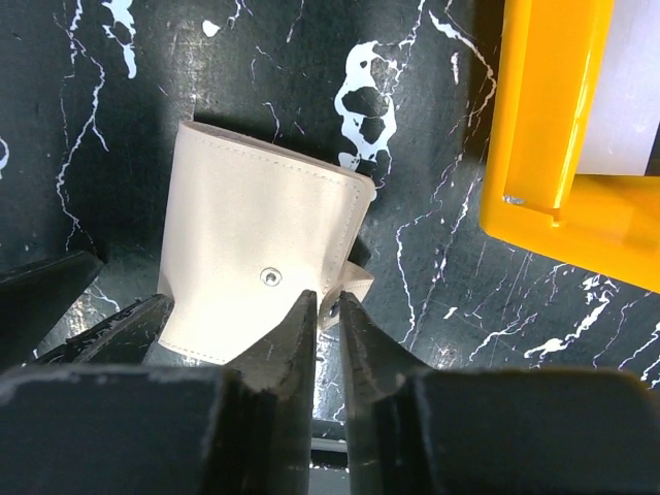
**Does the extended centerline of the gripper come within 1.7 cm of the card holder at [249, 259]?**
No

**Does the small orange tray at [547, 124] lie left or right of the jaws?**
Right

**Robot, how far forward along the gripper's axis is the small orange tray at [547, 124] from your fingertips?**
2.7 cm

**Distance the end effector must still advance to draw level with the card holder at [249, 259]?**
2.2 cm

